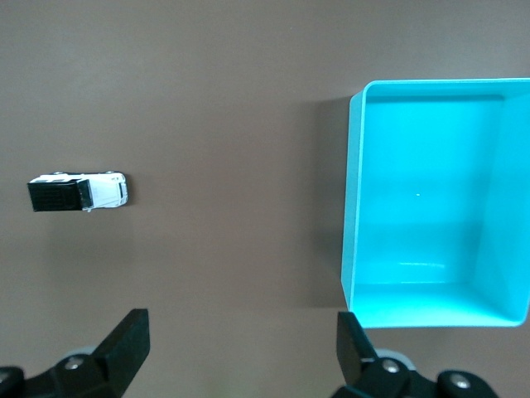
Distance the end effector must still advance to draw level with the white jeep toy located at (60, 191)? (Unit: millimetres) 287 millimetres
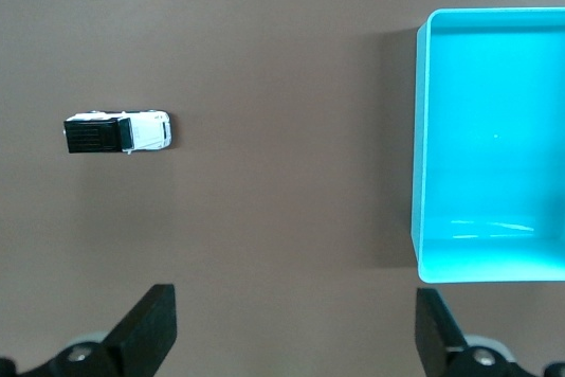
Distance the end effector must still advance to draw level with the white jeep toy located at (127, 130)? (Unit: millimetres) 372 millimetres
